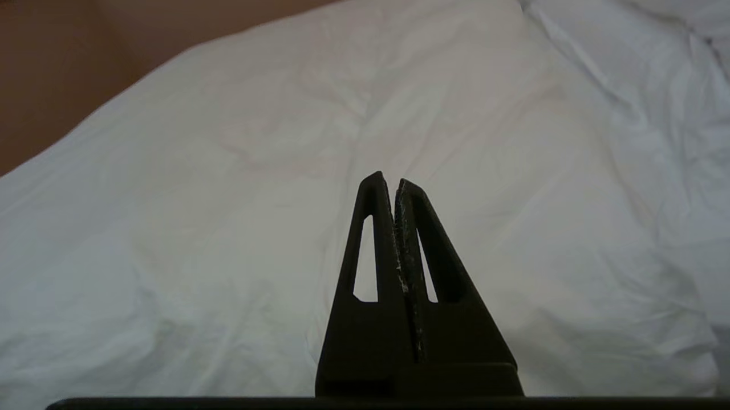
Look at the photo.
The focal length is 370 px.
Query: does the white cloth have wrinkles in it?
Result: yes, the white cloth has wrinkles and creases.
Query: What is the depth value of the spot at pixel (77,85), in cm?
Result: ~219.3 centimeters.
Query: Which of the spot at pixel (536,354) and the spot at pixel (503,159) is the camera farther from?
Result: The spot at pixel (503,159).
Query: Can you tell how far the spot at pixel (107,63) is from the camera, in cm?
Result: ~240.0 centimeters.
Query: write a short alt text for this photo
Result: a black two-fingered gripper with its jaws nearly closed points toward rumpled white fabric.
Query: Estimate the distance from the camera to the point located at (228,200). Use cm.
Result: ~59.4 centimeters.
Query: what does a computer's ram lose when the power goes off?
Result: the data stored in it
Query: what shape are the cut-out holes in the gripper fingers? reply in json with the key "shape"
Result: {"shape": "long and narrow, tapering toward the tip"}
